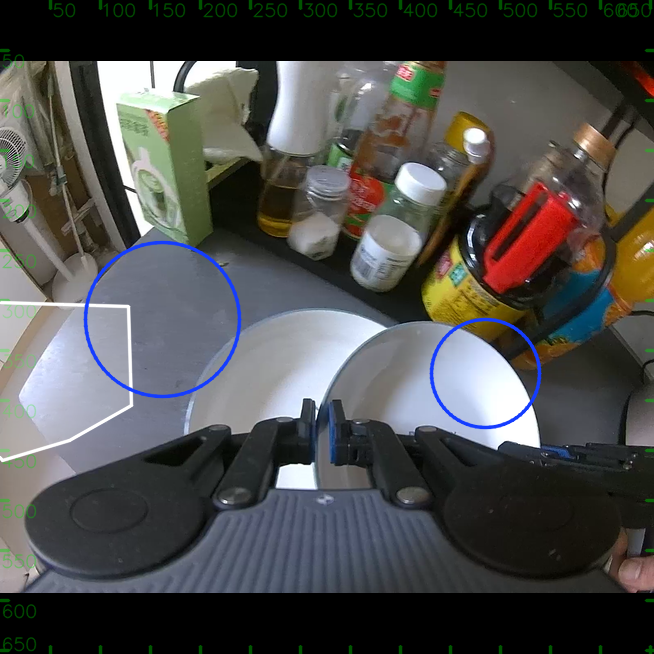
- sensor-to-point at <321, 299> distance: 30.2cm
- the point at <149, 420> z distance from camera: 21.9cm
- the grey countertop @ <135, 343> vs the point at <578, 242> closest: the point at <578, 242>
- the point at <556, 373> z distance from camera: 33.0cm
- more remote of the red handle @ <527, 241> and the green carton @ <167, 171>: the green carton
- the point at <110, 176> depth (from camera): 69.8cm
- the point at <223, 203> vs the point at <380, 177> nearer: the point at <380, 177>
